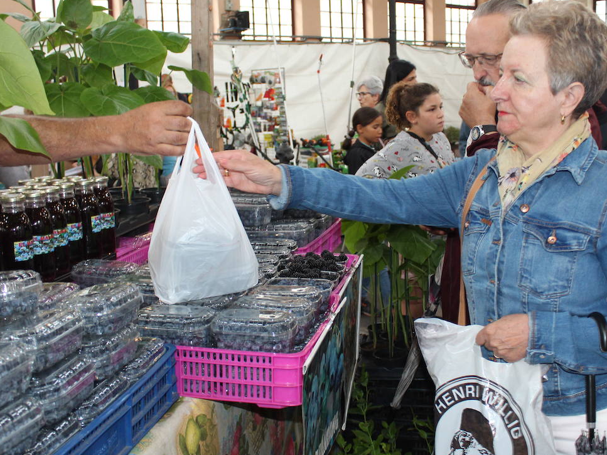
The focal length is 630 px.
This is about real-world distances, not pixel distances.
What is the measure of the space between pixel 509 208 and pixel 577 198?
0.47 feet

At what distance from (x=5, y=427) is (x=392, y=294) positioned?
2050mm

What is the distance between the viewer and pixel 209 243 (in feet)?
5.11

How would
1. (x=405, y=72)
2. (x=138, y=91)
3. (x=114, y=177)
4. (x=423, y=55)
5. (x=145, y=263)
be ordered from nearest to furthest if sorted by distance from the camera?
(x=145, y=263), (x=138, y=91), (x=114, y=177), (x=405, y=72), (x=423, y=55)

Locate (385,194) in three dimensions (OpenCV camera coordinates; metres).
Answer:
(0.22, -0.09, 1.68)

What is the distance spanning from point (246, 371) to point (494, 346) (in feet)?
1.72

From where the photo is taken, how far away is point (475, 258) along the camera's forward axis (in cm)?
141

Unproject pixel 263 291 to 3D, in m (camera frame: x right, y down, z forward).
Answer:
(-0.11, 0.17, 1.68)

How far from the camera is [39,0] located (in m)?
10.6

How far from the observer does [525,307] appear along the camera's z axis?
131cm

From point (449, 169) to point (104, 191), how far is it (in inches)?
45.8

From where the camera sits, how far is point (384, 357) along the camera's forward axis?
2705 mm

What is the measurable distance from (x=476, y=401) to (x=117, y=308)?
758 mm

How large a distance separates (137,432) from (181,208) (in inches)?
21.2

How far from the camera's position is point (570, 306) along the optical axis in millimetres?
1285

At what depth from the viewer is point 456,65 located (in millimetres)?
8563

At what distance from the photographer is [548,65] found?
1267 millimetres

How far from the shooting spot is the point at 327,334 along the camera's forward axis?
5.88 ft

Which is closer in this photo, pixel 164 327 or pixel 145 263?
pixel 164 327

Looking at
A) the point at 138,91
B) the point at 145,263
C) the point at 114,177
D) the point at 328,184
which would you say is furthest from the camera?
the point at 114,177

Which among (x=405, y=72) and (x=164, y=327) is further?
(x=405, y=72)

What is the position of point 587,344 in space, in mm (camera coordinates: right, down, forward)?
(577, 237, 1246)
